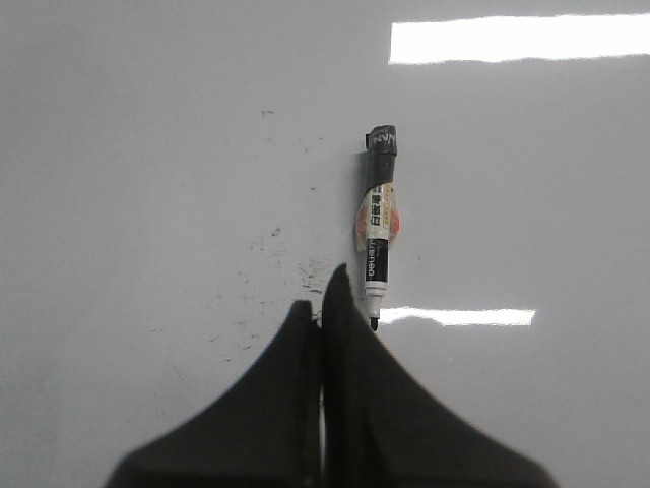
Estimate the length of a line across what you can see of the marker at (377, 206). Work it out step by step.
Physical size ≈ 13.0 cm
Opposite edges: (377, 127), (377, 321)
Size in pixels = 321 − 127 = 194 px
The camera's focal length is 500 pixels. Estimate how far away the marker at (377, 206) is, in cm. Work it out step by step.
Distance from the camera = focal length × physical size / size in pixels = 500 × 13.0 / 194 = 33.5 cm
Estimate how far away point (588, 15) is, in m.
0.386
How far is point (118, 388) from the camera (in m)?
0.326
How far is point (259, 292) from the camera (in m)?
0.340
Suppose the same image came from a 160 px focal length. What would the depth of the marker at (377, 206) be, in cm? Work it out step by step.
Distance from the camera = focal length × physical size / size in pixels = 160 × 13.0 / 194 = 10.7 cm
